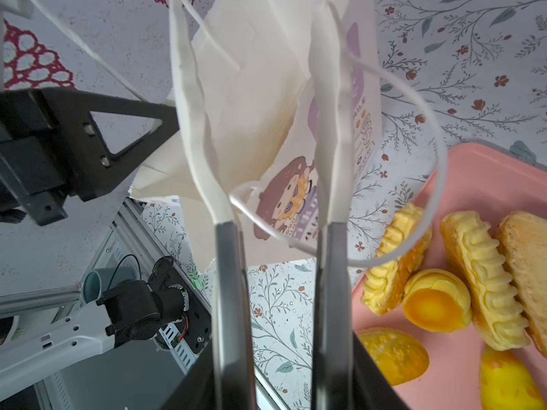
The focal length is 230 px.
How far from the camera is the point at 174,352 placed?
0.494m

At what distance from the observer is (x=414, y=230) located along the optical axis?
0.901ft

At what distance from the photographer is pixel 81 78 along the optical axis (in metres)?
0.444

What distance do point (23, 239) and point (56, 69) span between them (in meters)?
0.350

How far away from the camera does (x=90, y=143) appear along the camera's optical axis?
157mm

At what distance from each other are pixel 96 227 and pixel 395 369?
716mm

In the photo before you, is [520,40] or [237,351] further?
[520,40]

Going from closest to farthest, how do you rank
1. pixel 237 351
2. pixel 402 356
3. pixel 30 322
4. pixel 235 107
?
pixel 237 351, pixel 235 107, pixel 402 356, pixel 30 322

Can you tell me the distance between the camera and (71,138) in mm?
150

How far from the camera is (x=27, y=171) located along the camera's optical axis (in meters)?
0.130

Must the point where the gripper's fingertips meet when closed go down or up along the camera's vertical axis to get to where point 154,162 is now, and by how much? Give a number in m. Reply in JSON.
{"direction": "up", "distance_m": 0.082}

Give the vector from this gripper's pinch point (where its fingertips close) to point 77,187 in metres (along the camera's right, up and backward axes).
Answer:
(-0.133, 0.059, -0.063)

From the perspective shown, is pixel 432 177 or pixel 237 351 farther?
pixel 432 177

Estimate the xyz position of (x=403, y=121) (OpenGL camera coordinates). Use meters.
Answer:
(0.210, 0.126, -0.355)

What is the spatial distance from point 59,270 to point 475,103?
0.941 m

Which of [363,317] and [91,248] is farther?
[91,248]

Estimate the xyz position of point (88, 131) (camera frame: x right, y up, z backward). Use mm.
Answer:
(-121, 45, -156)

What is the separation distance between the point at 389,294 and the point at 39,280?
784 millimetres

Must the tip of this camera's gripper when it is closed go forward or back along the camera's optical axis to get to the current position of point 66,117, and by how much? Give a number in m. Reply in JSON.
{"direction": "forward", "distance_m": 0.050}

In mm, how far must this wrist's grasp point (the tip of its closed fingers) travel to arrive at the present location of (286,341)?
344

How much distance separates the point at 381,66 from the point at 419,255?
299mm

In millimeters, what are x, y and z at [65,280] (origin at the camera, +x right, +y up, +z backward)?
(-553, -188, -646)

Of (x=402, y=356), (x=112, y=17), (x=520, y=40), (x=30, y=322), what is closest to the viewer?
(x=402, y=356)

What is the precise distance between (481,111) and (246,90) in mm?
337

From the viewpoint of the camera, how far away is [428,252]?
314mm

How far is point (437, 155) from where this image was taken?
1.044ft

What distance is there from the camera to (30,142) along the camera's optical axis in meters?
0.131
